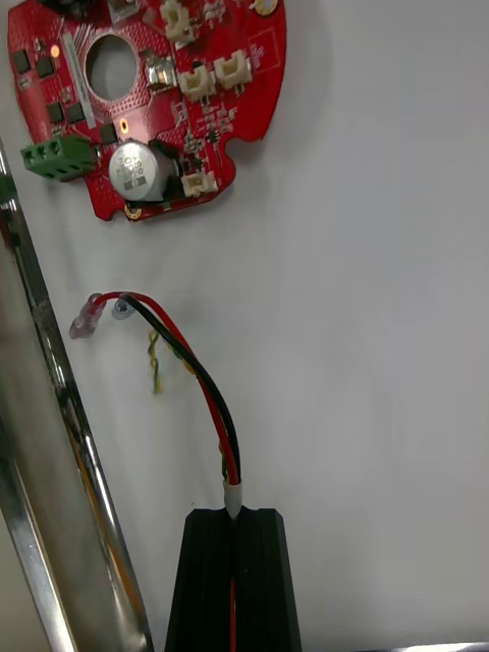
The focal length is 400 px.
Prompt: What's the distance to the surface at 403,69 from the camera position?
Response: 12.0 cm

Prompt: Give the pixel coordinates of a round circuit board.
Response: 143,93

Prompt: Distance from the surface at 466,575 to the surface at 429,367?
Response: 9.0 cm

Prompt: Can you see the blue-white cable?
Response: no

